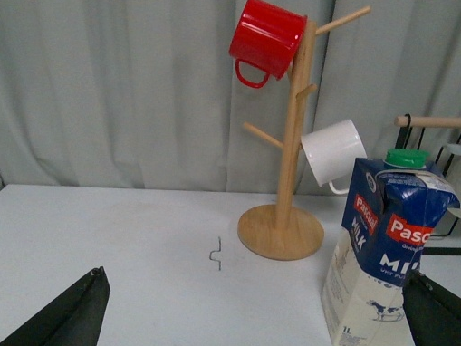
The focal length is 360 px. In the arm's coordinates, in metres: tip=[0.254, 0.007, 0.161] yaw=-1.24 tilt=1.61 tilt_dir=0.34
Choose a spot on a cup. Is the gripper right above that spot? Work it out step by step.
Cup: at (268, 32)
Spot straight below the gripper: below the picture
Offset right in the picture ≈ 0.044 m
Offset up in the picture ≈ 0.324 m
Picture right, in the arm's axes = (cos(yaw), sin(yaw)) = (cos(-1.24), sin(-1.24)) = (0.325, -0.946)
Picture up, in the arm's axes = (-sin(yaw), cos(yaw)) = (0.946, 0.325)
Move = offset right · picture right + offset up · picture up = 0.044 · (0.325, -0.946) + 0.324 · (0.946, 0.325) = (0.321, 0.064) m
Goal = tip + move = (0.254, 0.007) + (0.321, 0.064) = (0.575, 0.071) m
Length of the move = √(0.321² + 0.064²) = 0.327 m
Lined up (within 0.02 m)? 0.327 ≥ 0.02, so no
